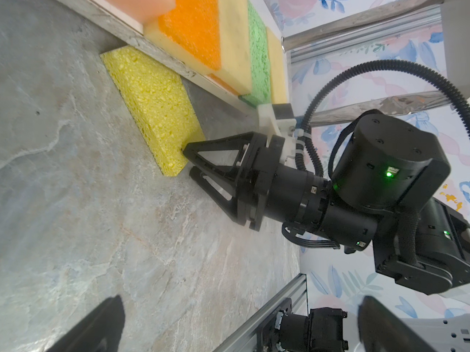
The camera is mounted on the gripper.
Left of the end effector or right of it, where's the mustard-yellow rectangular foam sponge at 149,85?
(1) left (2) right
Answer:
1
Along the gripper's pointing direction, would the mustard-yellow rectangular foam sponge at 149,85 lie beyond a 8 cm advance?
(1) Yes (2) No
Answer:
1
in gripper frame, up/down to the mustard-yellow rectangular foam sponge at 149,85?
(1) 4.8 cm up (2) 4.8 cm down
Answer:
1
